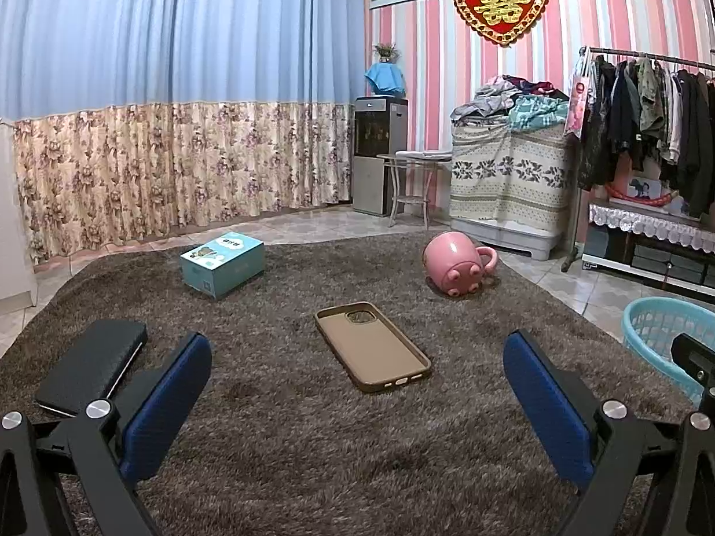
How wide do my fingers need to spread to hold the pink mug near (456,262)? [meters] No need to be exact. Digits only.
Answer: 0.10
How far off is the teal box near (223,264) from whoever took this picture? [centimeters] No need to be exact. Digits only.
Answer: 46
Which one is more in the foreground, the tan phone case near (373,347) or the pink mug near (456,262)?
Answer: tan phone case
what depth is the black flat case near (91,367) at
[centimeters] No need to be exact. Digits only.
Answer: 26
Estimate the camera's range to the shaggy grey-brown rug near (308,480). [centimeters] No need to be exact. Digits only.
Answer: 20
